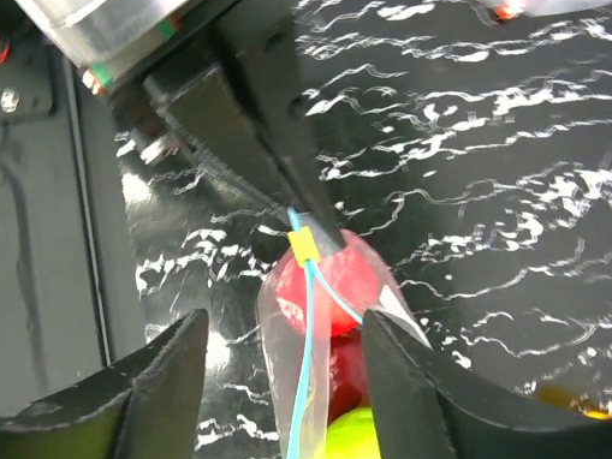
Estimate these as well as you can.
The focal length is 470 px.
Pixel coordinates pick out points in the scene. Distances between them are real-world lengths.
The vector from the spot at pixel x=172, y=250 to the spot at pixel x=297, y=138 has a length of 0.279 m.
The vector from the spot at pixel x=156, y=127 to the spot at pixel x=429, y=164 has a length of 0.333 m.
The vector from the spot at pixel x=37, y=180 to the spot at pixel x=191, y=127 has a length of 0.340 m.
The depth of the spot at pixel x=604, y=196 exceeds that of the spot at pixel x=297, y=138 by 0.308 m.
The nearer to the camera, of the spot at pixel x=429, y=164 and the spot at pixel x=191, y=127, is the spot at pixel x=191, y=127.
